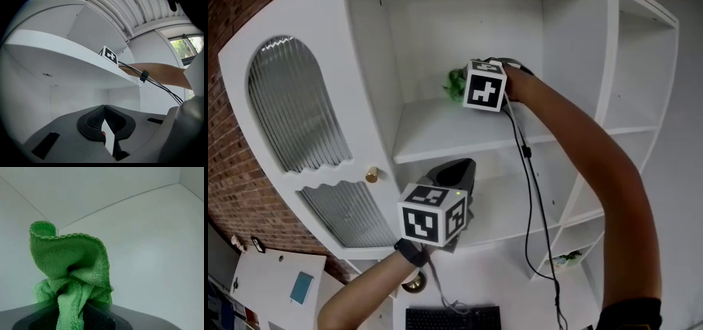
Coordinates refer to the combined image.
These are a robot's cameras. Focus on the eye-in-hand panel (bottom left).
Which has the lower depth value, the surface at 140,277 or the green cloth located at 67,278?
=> Closer: the green cloth located at 67,278
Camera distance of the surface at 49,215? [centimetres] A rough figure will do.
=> 14cm from the camera.
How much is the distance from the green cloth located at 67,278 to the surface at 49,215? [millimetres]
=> It's about 125mm.
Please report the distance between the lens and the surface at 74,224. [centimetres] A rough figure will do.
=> It's 18cm away.
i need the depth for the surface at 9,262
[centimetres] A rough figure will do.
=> 7cm.
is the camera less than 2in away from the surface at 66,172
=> No
